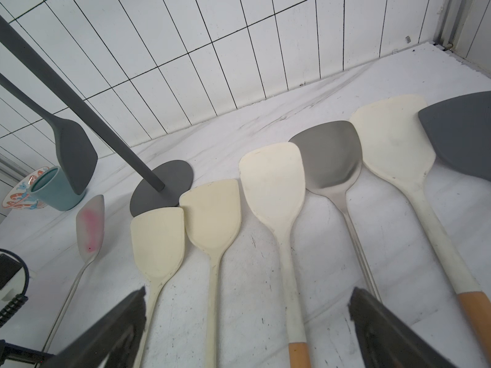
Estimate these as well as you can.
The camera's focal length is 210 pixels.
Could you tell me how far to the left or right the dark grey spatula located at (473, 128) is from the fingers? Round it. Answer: Close to 25 cm to the right.
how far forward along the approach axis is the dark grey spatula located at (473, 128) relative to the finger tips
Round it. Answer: About 17 cm.
